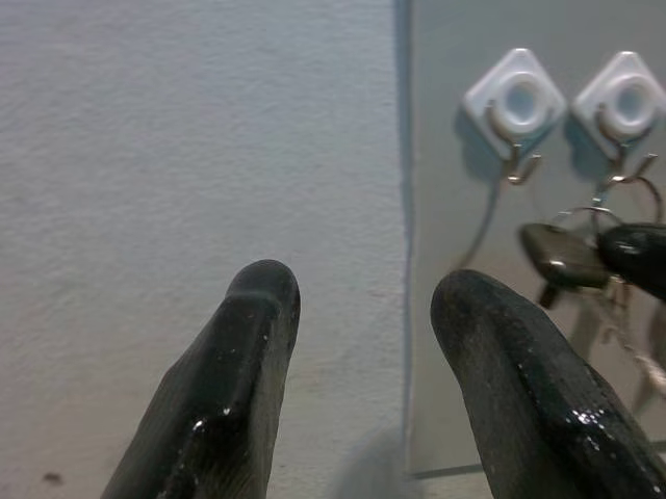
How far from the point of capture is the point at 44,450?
213 mm

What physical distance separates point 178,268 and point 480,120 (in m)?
0.17

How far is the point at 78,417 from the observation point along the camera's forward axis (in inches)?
8.37

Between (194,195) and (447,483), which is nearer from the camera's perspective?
(194,195)

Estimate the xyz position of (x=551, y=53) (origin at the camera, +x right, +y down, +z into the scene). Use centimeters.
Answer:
(10.8, -9.8, 21.3)

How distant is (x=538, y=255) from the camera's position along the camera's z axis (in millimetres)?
172

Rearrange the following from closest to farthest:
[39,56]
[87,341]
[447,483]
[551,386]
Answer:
[551,386]
[39,56]
[87,341]
[447,483]

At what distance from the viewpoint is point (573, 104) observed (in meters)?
0.22

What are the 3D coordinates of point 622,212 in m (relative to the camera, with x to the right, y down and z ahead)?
(0.158, -0.020, 0.233)

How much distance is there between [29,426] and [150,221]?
0.395 feet

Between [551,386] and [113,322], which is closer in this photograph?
[551,386]

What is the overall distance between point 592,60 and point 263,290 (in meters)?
0.22

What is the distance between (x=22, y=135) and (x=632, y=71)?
0.956ft

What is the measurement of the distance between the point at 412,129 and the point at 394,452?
18.3cm

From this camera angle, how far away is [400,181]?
0.706 ft

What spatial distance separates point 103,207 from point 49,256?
0.111 feet

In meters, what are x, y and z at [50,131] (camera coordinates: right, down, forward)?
(-0.125, -0.051, 0.185)

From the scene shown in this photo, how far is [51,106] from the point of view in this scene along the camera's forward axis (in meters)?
0.18

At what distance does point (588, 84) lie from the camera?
0.22 meters

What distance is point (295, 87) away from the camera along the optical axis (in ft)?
0.65

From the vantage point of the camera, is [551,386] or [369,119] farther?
[369,119]

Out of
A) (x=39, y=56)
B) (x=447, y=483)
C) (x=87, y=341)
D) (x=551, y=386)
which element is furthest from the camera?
(x=447, y=483)

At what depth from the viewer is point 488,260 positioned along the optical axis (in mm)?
229
